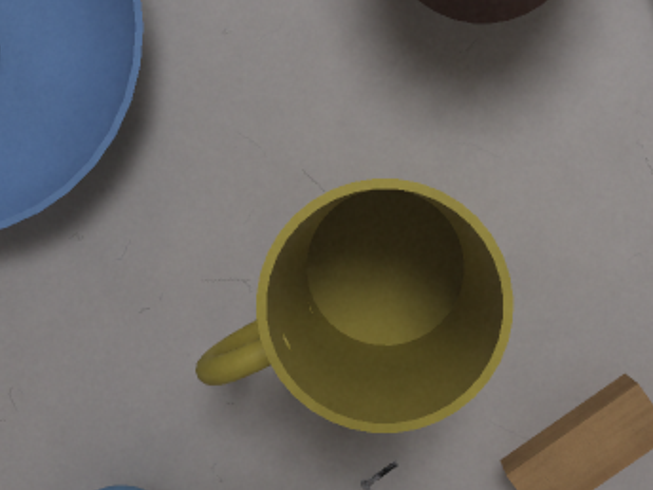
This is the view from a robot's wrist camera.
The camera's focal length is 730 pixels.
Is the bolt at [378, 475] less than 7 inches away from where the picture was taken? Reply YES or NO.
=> NO
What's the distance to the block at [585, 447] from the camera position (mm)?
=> 312 millimetres
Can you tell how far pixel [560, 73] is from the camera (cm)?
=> 31.8 centimetres
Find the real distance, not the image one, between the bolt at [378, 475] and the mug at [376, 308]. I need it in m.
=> 0.078 metres
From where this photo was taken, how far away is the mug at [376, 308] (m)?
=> 0.329 metres
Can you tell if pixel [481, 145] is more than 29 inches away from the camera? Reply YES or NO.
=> NO
